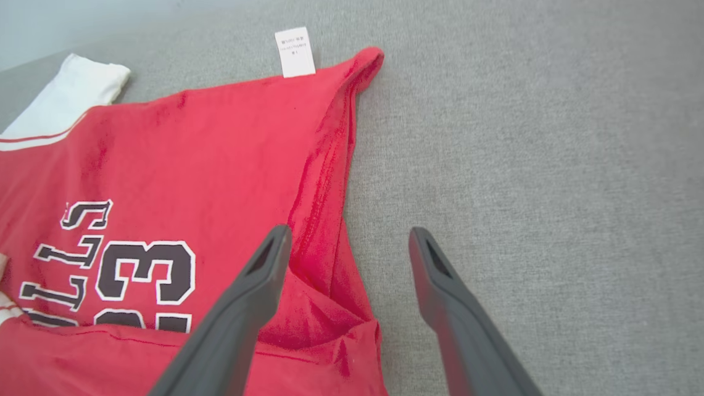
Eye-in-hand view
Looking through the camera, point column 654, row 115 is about 18.3 centimeters away.
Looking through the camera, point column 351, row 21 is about 25.1 centimeters away.
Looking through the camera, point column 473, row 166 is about 19.3 centimeters away.
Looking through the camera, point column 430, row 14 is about 23.7 centimeters away.
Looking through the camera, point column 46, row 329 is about 19.9 centimeters away.
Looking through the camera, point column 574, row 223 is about 17.4 centimeters away.
